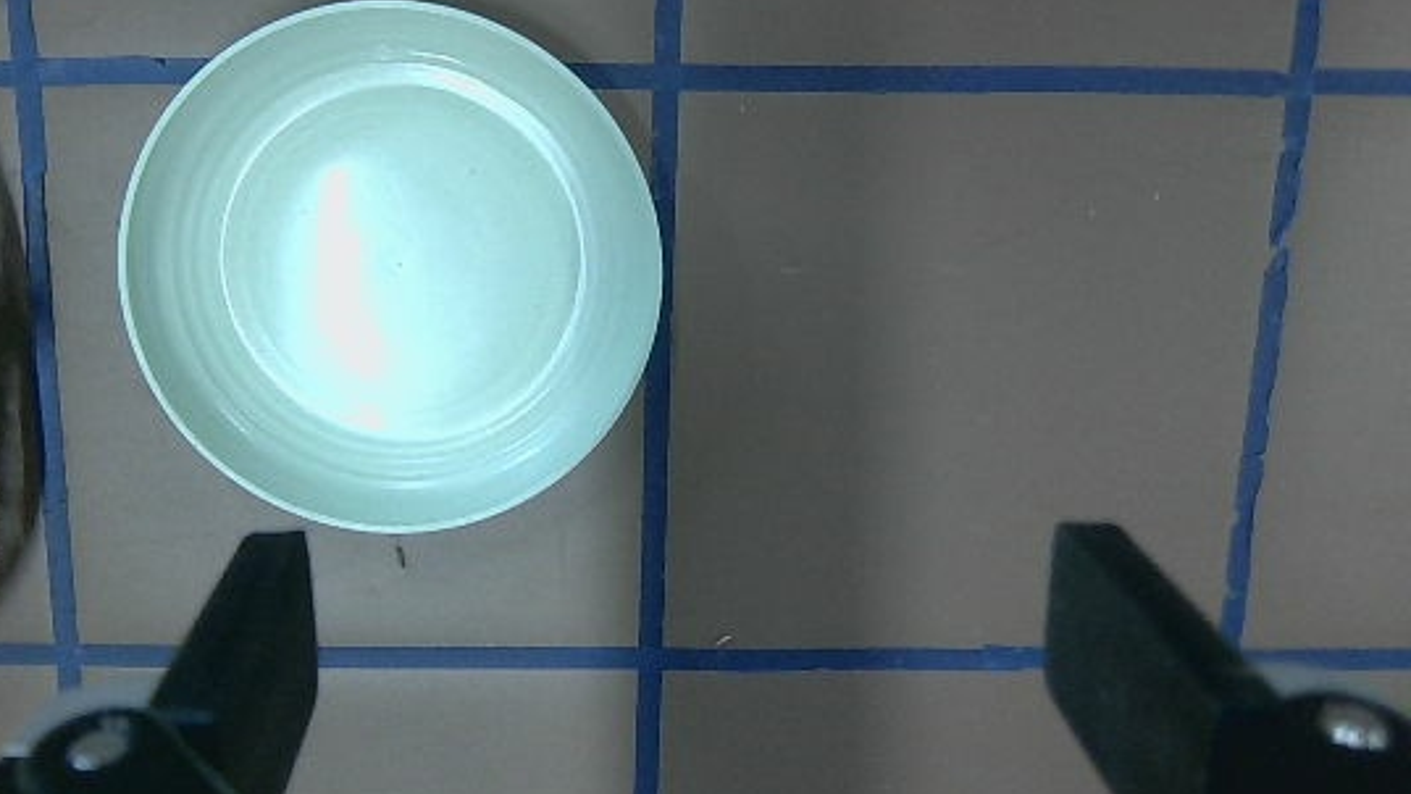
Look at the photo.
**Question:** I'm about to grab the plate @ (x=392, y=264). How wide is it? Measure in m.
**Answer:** The real-world width of the plate @ (x=392, y=264) is close to 0.195 m.

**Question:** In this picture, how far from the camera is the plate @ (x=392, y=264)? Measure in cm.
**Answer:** In this image, the depth of the plate @ (x=392, y=264) is roughly 46.4 cm.

